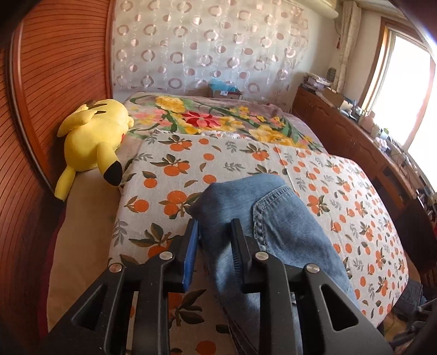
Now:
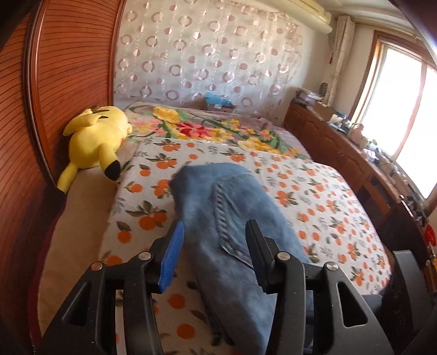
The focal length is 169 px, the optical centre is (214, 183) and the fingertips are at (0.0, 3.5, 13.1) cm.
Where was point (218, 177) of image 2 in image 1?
[257, 196]
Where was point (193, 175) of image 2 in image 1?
[226, 195]
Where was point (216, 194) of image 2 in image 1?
[256, 222]
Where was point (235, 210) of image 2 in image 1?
[279, 241]
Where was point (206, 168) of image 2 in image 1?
[241, 185]
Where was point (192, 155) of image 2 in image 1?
[206, 155]
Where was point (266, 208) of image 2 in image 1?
[313, 232]
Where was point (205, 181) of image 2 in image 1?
[242, 204]
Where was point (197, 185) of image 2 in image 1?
[233, 211]
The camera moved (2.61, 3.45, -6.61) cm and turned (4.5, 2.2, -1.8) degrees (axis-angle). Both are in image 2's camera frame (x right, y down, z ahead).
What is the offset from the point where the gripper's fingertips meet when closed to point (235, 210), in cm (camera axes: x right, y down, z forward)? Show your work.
In image 1: (279, 241)
Lens distortion: too large to triangulate
Depth by eye ≈ 19.4 cm
Right of the camera = (x − centre x) × depth ÷ focal length = (235 − 214) × 19.4 ÷ 169 = 2.4 cm
Down from the camera = (y − centre y) × depth ÷ focal length = (210 − 183) × 19.4 ÷ 169 = 3.1 cm
Offset = (right, down, depth) − fingertips = (2.4, 3.1, 19.4) − (0.0, 3.5, 13.1) = (2.4, -0.4, 6.3) cm
Between the fingers? no
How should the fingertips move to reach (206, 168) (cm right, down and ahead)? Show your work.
In image 1: (241, 185)
Lens distortion: small
With the camera's turn undone = (241, 185) rotated by (-4.5, -2.2, 1.8) degrees = (234, 199)
Parallax in y = 199 − 168 = 31 px
Pixels from centre = 199 − 183 = 16 px
Depth = (focal length × move down − pixels from centre × move ahead) ÷ parallax = (169 × 3.45 − 16 × (-6.61)) ÷ 31 = (583.05 − (-105.76)) ÷ 31 = 688.81 ÷ 31 = 22.2 cm
Right of the camera = (x − centre x) × depth ÷ focal length = (206 − 214) × 22.2 ÷ 169 = -1.1 cm
Down from the camera = (y − centre y) × depth ÷ focal length = (168 − 183) × 22.2 ÷ 169 = -2.0 cm
Offset = (right, down, depth) − fingertips = (-1.1, -2.0, 22.2) − (0.0, 3.5, 13.1) = (-1.1, -5.5, 9.1) cm
Between the fingers? no
